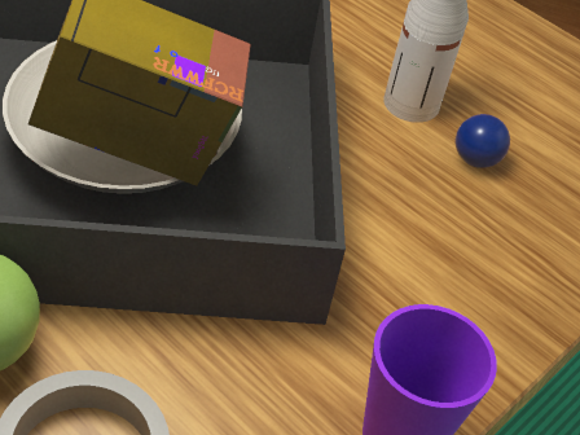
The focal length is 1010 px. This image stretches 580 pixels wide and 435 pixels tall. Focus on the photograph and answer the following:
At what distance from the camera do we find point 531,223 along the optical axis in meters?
0.733

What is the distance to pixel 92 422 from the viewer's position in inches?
22.79

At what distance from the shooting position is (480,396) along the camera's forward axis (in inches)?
20.63

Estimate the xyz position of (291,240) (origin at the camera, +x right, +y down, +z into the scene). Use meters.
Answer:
(0.001, 0.013, 0.593)

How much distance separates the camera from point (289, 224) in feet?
2.290

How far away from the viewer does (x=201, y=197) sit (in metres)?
0.704

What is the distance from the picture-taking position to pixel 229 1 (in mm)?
770

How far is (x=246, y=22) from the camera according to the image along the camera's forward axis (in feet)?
2.573

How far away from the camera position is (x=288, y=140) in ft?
2.474

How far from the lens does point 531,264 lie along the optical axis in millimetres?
706

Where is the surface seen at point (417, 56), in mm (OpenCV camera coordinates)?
(93, -118, 746)

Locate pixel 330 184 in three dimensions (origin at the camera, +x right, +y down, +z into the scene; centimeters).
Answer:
(2.5, -2.1, 63.8)
